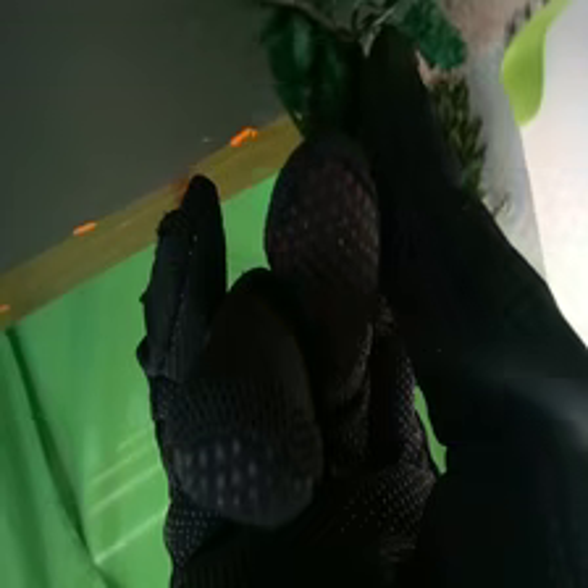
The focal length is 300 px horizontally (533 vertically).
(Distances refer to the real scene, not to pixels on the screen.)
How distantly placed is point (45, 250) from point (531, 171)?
3045 mm

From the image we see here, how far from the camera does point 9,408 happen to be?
113.1 cm

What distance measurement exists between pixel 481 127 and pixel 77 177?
3039 mm

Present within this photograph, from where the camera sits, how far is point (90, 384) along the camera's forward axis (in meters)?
1.170

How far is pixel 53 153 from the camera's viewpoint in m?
0.175

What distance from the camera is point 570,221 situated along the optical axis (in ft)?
7.330

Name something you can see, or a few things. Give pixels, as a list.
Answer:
- green sprig (297, 59)

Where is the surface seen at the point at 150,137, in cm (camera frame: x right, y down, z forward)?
(-10.5, -6.3, 21.3)

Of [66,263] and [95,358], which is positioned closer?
[66,263]

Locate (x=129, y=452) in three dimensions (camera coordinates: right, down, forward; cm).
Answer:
(-67.7, 36.6, 119.3)

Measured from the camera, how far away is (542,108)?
7.485 feet

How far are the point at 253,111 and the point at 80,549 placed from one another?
1.381 m

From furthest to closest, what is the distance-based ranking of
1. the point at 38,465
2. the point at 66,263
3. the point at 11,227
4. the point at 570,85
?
1. the point at 570,85
2. the point at 38,465
3. the point at 66,263
4. the point at 11,227

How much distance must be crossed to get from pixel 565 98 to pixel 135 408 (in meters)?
3.006

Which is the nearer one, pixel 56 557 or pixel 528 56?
pixel 56 557

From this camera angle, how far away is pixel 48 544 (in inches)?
45.42

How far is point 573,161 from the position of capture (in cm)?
218.1

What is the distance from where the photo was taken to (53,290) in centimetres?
34.2
